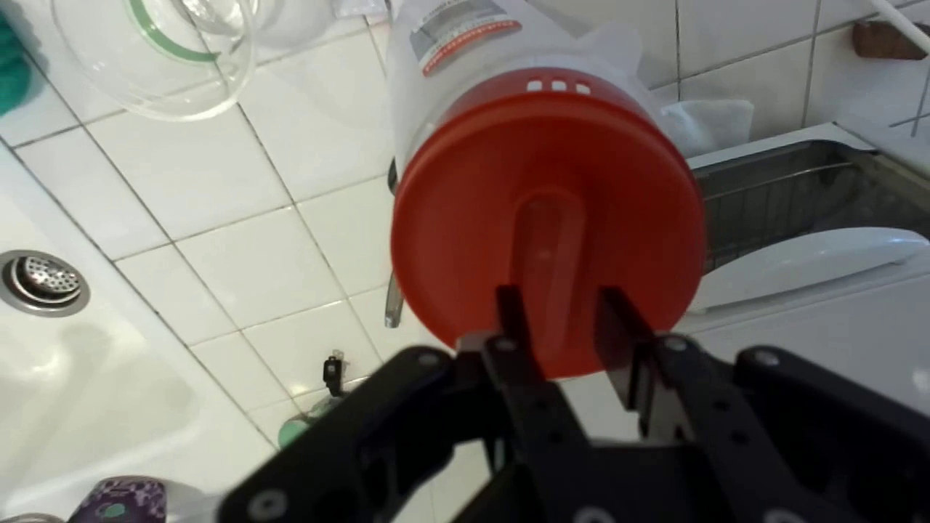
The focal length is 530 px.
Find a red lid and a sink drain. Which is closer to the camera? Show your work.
Red lid: at (550, 204), depth ≈ 17.3 cm
Sink drain: at (43, 289), depth ≈ 71.3 cm
Compare the depths: 17.3 < 71.3
Answer: red lid
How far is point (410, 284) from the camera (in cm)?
19.6
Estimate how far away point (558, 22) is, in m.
0.40
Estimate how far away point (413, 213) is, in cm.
18.2
